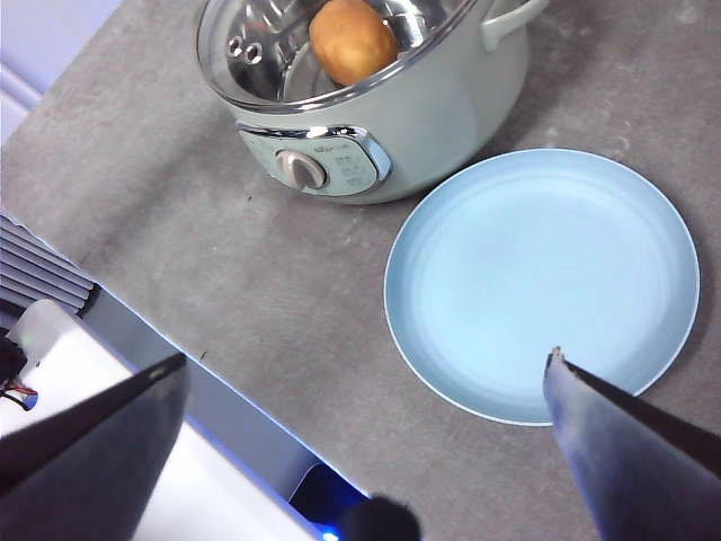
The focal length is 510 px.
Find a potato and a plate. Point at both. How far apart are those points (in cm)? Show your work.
Potato: at (352, 38), depth ≈ 38.8 cm
Plate: at (541, 283), depth ≈ 35.6 cm
Difference across the image ≈ 22.8 cm
Depth difference = 38.8 - 35.6 = 3.2 cm
Total distance = √(difference across the image² + depth difference²) = √(22.8² + 3.2²) = 23.0 cm
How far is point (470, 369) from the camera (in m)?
0.347
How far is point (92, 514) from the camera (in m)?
0.091
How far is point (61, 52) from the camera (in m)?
1.239
